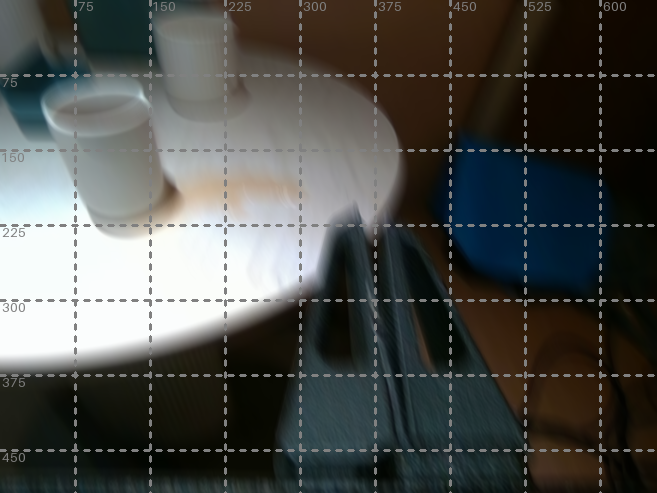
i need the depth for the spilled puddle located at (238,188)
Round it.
0.43 metres.
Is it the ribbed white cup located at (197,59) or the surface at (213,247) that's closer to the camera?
The surface at (213,247).
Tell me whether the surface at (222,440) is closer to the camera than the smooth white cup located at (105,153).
No.
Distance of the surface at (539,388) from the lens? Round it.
0.62 metres.
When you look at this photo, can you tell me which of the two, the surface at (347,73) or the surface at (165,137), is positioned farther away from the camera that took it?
The surface at (347,73).
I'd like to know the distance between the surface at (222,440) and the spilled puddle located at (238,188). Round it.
0.65 metres.
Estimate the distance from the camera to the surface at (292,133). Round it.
0.51 metres.
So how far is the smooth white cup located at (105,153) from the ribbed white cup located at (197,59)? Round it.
0.23 metres.
